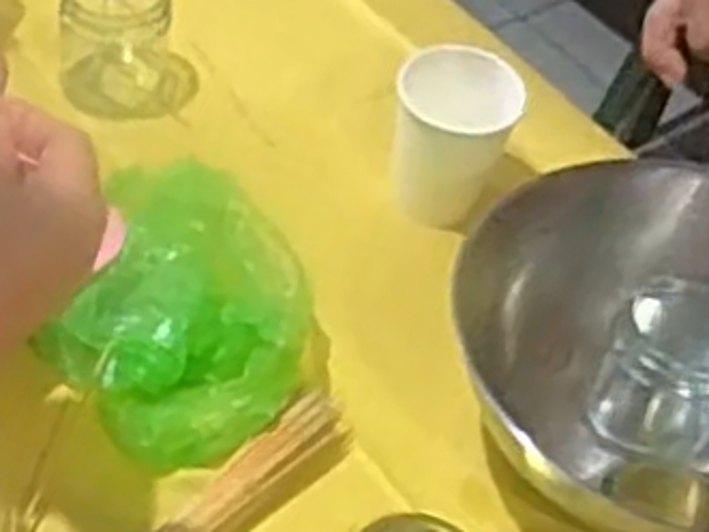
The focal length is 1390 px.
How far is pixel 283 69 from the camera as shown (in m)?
0.899

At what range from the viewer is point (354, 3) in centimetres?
93.8

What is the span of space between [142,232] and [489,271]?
185 millimetres

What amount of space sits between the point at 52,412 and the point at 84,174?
0.256 meters

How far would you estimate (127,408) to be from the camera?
695mm

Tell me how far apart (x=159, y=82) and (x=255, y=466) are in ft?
0.966

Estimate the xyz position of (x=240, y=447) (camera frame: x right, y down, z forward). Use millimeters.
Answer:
(-56, 90, 685)

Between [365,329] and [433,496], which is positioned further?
[365,329]

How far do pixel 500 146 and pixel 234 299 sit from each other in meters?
0.182

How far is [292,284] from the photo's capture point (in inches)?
29.53

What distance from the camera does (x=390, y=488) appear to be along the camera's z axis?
70.7cm

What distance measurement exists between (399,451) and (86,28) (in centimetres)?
31.1

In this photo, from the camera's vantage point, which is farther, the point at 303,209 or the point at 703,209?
the point at 303,209

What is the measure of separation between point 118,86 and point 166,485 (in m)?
0.286

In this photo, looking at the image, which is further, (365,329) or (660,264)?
(365,329)

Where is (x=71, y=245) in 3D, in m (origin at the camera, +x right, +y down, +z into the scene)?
(-0.094, -0.007, 0.459)

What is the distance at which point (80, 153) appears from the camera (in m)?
0.478

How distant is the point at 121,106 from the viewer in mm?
859

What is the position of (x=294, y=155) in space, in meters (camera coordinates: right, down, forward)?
(-0.037, -0.067, 0.854)

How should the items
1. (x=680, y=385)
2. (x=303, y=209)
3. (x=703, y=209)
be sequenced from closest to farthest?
(x=703, y=209), (x=680, y=385), (x=303, y=209)

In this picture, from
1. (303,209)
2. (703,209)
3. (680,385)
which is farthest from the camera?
(303,209)

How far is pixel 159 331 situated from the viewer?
27.66 inches

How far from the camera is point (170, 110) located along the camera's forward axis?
0.863m
